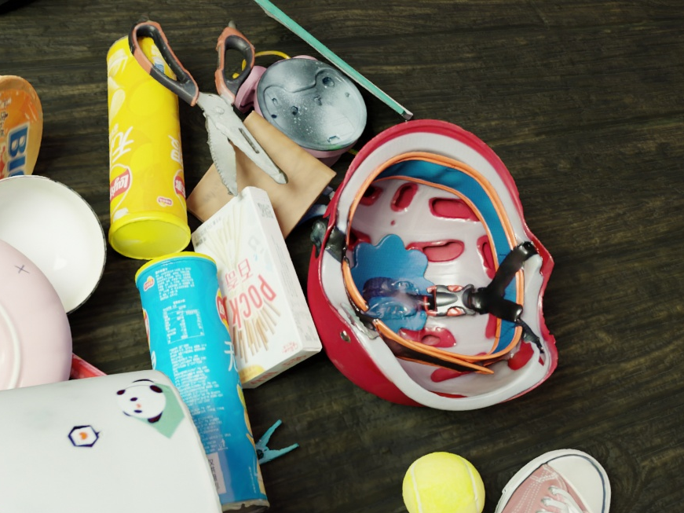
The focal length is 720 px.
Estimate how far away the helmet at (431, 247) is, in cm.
63.0
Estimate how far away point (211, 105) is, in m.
0.66
